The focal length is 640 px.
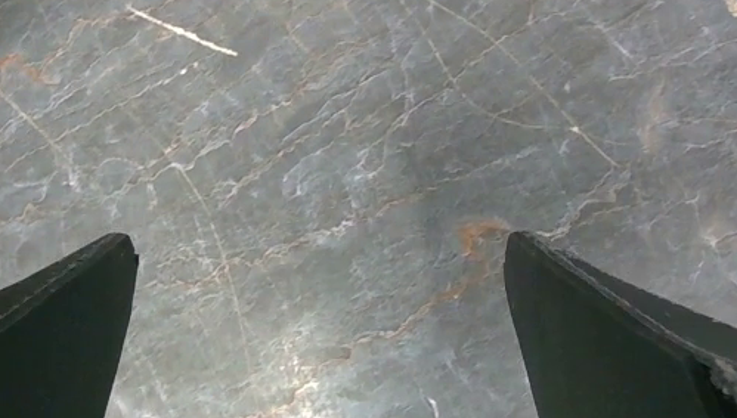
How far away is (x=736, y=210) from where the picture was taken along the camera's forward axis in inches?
9.03

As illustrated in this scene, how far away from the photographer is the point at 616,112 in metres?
0.242

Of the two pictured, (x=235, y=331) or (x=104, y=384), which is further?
(x=235, y=331)

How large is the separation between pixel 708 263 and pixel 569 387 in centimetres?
14.0

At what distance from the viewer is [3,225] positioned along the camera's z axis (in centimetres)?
30.8

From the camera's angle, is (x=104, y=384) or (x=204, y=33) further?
(x=204, y=33)

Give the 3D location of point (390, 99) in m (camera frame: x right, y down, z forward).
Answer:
(0.009, -0.046, 0.265)

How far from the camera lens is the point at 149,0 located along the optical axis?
300 mm

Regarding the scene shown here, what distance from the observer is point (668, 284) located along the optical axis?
232 millimetres

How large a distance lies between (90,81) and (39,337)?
238mm

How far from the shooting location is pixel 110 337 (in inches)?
5.11

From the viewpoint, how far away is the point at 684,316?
99 mm

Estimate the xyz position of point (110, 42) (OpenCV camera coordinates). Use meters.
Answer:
(-0.128, -0.083, 0.304)

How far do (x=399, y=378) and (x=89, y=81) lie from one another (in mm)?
204

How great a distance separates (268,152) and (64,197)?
0.357 feet

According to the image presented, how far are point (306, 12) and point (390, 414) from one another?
0.172m

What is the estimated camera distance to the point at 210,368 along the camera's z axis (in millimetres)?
272

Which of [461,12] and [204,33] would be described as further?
[204,33]

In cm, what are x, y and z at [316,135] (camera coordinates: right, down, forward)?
(-2.2, -3.2, 27.1)

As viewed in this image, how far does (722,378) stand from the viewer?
74 millimetres

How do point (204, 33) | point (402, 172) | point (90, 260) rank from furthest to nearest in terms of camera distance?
point (204, 33), point (402, 172), point (90, 260)

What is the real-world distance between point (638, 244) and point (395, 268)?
0.293ft

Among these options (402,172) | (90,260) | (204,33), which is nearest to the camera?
(90,260)
